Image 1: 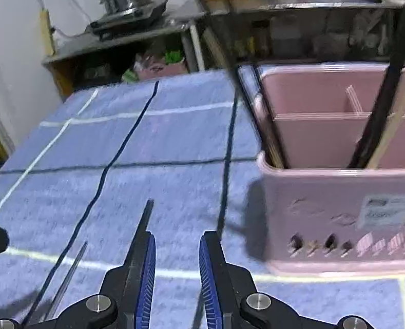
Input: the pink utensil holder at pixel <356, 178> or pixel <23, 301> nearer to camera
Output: pink utensil holder at pixel <356, 178>
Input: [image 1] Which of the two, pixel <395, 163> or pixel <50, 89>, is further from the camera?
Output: pixel <50, 89>
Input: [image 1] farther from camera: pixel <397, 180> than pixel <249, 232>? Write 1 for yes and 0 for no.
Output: 0
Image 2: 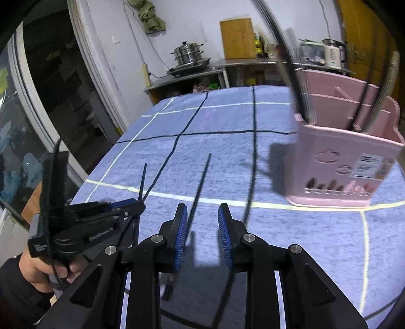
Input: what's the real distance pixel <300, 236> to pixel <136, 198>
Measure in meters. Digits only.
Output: 0.244
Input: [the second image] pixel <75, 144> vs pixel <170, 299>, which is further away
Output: pixel <75, 144>
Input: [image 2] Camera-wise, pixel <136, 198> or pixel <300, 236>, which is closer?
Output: pixel <300, 236>
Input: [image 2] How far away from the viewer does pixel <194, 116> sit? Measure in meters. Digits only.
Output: 0.405
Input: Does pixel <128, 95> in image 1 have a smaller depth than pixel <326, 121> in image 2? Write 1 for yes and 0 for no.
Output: 0
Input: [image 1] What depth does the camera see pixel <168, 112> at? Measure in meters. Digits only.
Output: 0.520
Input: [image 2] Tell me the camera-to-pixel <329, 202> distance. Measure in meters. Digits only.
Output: 0.140
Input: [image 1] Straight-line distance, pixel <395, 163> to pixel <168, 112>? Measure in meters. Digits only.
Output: 0.380
